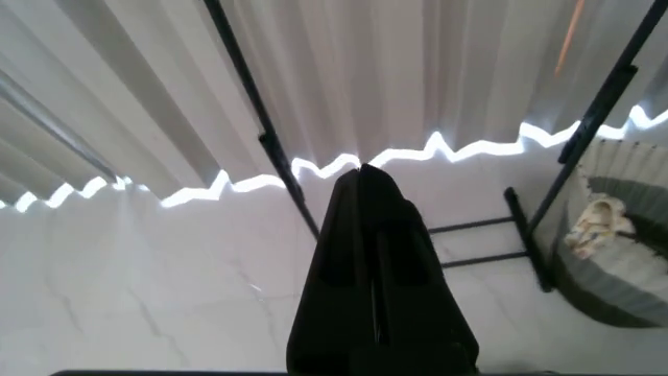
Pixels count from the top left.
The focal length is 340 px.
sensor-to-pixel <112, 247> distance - 149cm
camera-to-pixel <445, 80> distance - 120cm
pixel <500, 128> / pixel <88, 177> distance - 180cm
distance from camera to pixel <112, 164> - 137cm
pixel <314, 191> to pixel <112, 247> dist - 92cm
